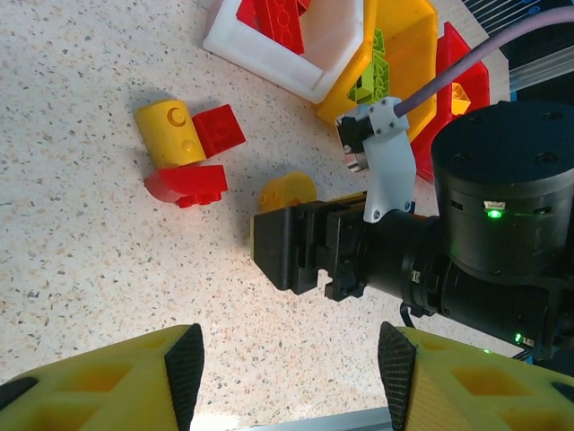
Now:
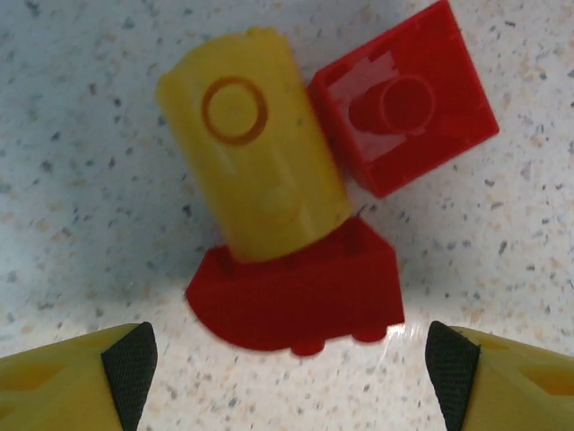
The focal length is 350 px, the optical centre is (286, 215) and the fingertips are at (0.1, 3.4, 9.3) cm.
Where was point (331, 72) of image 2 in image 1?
[200, 115]
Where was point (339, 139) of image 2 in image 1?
[201, 136]
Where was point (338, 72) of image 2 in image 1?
[201, 115]
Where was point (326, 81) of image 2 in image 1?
[198, 117]
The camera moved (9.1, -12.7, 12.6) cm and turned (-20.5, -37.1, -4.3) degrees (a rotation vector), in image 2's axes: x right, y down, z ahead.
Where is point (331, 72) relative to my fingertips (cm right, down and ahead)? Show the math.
Same point in image 1: (200, 115)
Lens distortion: small
Corrected for the turn = (200, 115) rotated by (20.5, 37.1, 4.3) degrees = (463, -60)
Parallax in x = 463 - 331 = 132 px
Pixels from centre = 463 - 286 = 177 px
Depth = (focal length * move right - pixels from centre * move ahead) / parallax = (350 * 9.1 - 177 * 12.6) / 132 = (3185 - 2230.2) / 132 = 954.8 / 132 = 7.2 cm
Right of the camera = (x - centre x) * depth / focal length = (331 - 286) * 7.2 / 350 = 0.9 cm
Down from the camera = (y - centre y) * depth / focal length = (72 - 215) * 7.2 / 350 = -2.9 cm
From the fingertips = (right, down, depth) - fingertips = (0.9, -2.9, 7.2) - (0.1, 3.4, 9.3) = (0.8, -6.3, -2.1) cm
Between the fingers? no
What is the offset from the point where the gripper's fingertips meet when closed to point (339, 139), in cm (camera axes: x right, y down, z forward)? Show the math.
Same point in image 1: (201, 136)
Lens distortion: small
Corrected for the turn = (201, 136) rotated by (20.5, 37.1, 4.3) degrees = (461, -29)
Parallax in y = -29 - 139 = -168 px
Pixels from centre = -29 - 215 = -244 px
Depth = (focal length * move down - pixels from centre * move ahead) / parallax = (350 * (-12.7) - (-244) * 12.6) / (-168) = (-4445 - (-3074.4)) / (-168) = -1370.6 / (-168) = 8.2 cm
Right of the camera = (x - centre x) * depth / focal length = (339 - 286) * 8.2 / 350 = 1.2 cm
Down from the camera = (y - centre y) * depth / focal length = (139 - 215) * 8.2 / 350 = -1.8 cm
From the fingertips = (right, down, depth) - fingertips = (1.2, -1.8, 8.2) - (0.1, 3.4, 9.3) = (1.1, -5.2, -1.1) cm
Between the fingers? no
